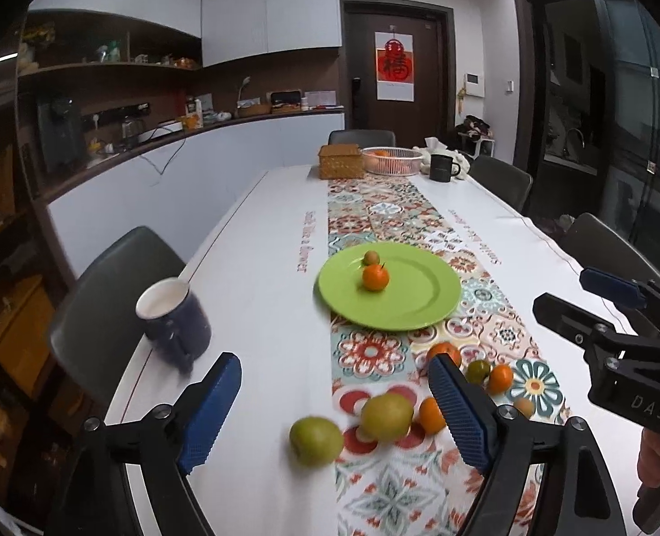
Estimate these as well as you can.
Comparing how far pixel (381, 134) and pixel (552, 420) are from the camera, the nearer is pixel (552, 420).
From the look of it, pixel (489, 310) is 0.371 m from the camera.
The distance from the camera to the yellow-green pear-like fruit seen at (387, 417) is 0.210 m.
The distance between the lens and pixel (240, 222) is 0.692 m.
From the viewpoint of this photo, pixel (257, 158) is 1.941 m away.
Along the camera's viewing axis, pixel (511, 114) is 1.512 m out.
